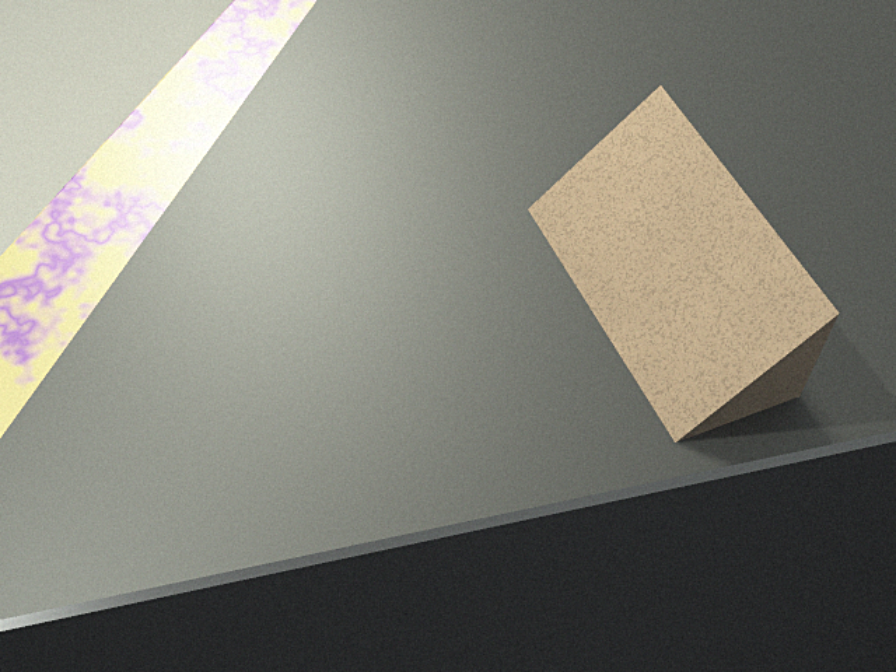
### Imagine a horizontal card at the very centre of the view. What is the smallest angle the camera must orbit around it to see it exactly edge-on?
53°.

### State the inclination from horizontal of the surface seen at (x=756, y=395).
90°.

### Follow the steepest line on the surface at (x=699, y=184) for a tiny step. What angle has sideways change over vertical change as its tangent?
47°.

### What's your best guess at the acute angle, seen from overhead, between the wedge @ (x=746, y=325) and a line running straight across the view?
67°.

